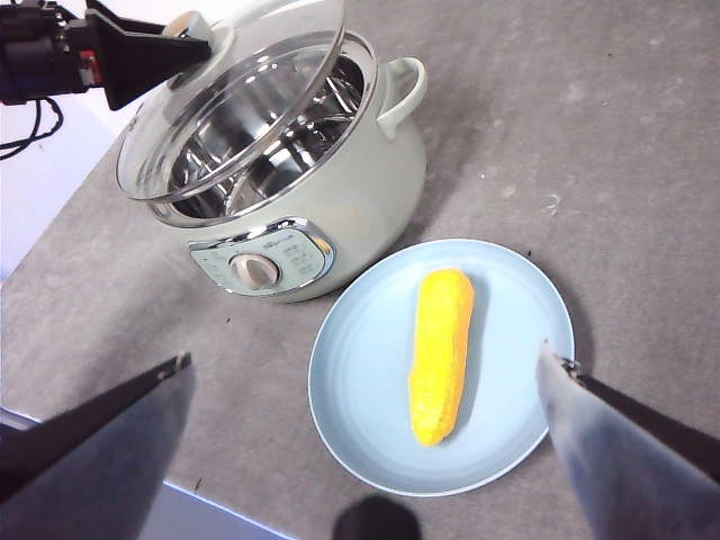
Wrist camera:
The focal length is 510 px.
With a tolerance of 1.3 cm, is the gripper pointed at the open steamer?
No

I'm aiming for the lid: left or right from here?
Left

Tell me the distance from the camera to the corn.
35.0 cm

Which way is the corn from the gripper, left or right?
Right

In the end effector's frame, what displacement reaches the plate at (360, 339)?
0.6 cm to the left; 13.5 cm down; 25.6 cm forward

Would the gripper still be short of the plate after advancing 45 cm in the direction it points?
No

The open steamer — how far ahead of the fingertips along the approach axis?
26.8 cm

